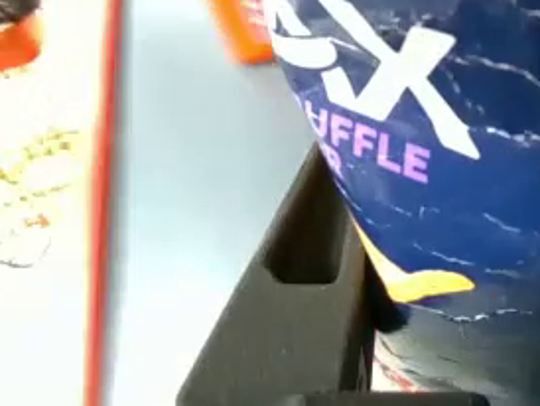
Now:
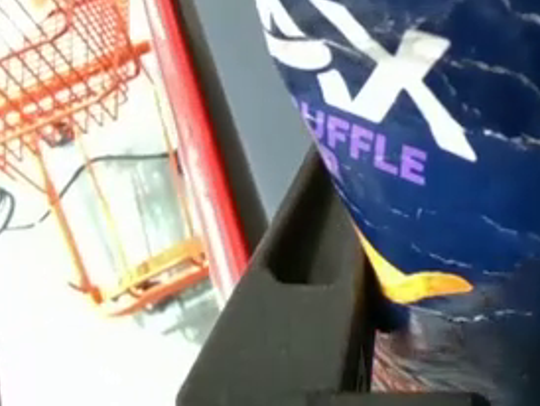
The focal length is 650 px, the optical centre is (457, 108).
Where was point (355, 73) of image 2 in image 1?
on the gripper
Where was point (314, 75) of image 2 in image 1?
on the gripper
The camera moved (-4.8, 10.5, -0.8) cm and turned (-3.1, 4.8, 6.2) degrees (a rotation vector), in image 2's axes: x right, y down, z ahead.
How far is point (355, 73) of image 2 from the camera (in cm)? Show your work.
Same point in image 1: it moves with the camera, so can't triangulate
Depth: about 6.3 cm
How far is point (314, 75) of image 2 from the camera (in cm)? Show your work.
Same point in image 1: it moves with the camera, so can't triangulate
Depth: about 6.5 cm
